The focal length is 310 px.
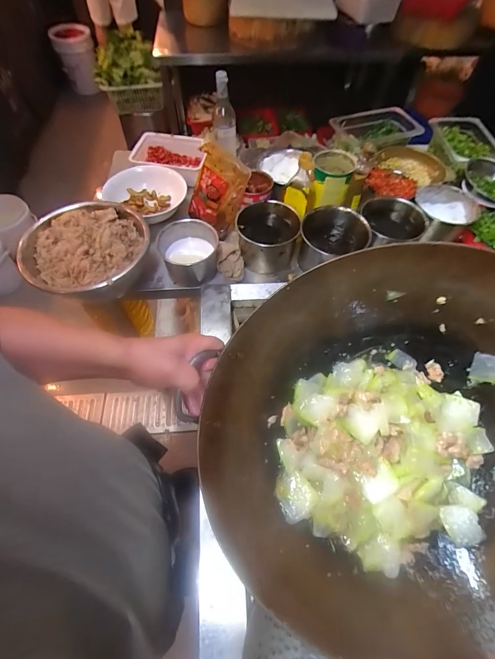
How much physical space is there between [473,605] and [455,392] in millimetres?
260

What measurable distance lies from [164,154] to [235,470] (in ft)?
3.047

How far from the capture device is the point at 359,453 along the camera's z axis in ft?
1.441

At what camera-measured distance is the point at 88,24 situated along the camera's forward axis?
5.874 feet

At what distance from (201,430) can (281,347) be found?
6.09 inches

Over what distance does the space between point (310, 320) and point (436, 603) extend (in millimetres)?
397

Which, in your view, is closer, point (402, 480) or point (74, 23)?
point (402, 480)

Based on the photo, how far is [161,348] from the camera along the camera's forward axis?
0.352m

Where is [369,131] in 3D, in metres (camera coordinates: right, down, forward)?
(0.382, -0.621, 0.977)

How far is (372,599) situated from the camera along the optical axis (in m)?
0.413

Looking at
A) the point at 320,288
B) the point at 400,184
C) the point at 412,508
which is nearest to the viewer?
the point at 320,288

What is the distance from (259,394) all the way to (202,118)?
74.74 inches

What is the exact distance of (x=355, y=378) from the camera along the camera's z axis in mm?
463

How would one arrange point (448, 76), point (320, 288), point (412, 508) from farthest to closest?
point (448, 76), point (412, 508), point (320, 288)

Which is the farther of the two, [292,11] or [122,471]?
[292,11]

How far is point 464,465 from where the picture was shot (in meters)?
0.446

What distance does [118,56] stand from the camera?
1.433 meters

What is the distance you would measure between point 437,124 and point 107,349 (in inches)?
44.70

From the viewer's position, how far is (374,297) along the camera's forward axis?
0.417m

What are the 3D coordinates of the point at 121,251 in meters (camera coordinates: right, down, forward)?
(-0.265, -0.163, 0.654)

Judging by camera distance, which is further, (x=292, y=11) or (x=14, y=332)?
(x=292, y=11)

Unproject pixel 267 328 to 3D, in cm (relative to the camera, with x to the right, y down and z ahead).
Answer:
(2.6, -0.1, 41.3)

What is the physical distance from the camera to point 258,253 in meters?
0.749
